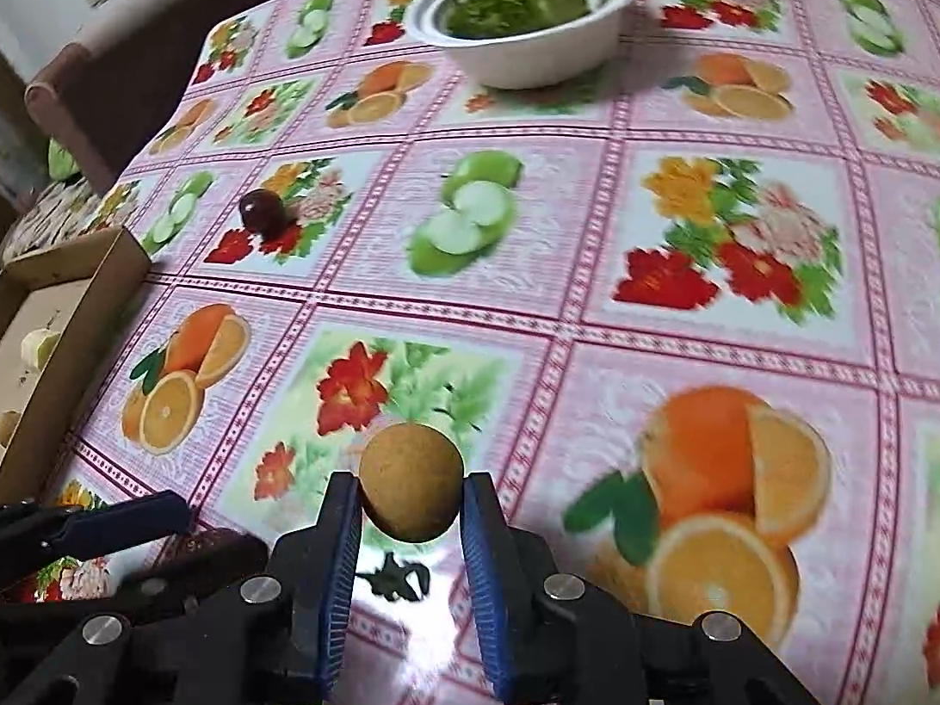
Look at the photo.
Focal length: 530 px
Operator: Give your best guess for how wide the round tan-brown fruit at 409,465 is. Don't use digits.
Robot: Two centimetres
